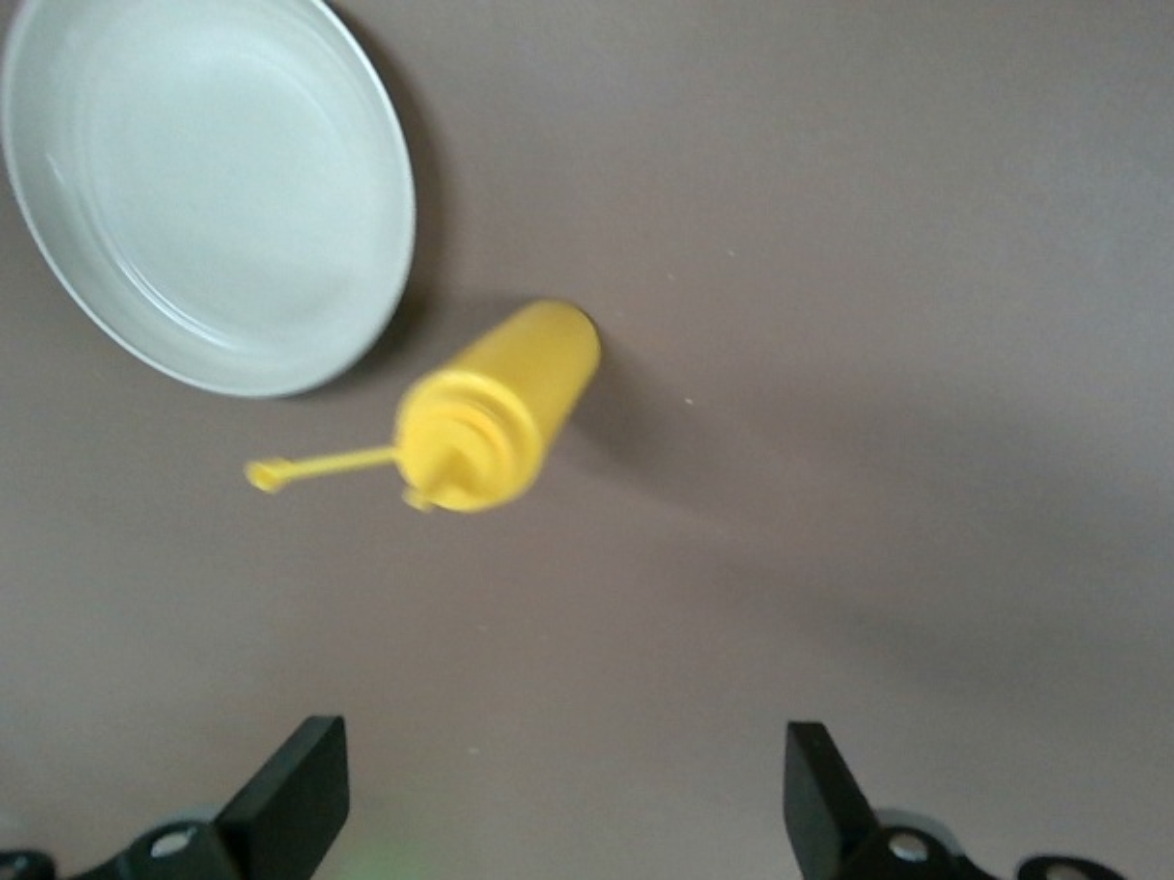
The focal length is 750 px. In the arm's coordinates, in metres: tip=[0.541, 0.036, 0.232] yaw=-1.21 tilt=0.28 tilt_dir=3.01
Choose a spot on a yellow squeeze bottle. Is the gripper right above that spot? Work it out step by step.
Yellow squeeze bottle: pixel (477, 425)
Where the gripper would land: (657, 423)
Error right in the picture ~ -0.043 m
Error up in the picture ~ 0.045 m
Picture right, in the arm's axes = (cos(yaw), sin(yaw)) = (cos(-1.21), sin(-1.21)) = (0.353, -0.936)
Picture up, in the arm's axes = (-sin(yaw), cos(yaw)) = (0.936, 0.353)
Move = error right * picture right + error up * picture up = -0.043 * (0.353, -0.936) + 0.045 * (0.936, 0.353) = (0.027, 0.056) m
Goal = tip + move = (0.541, 0.036) + (0.027, 0.056) = (0.568, 0.092) m
Length of the move = sqrt(0.027**2 + 0.056**2) = 0.062 m
Lined up (within 0.02 m)? 0.062 >= 0.02, so no
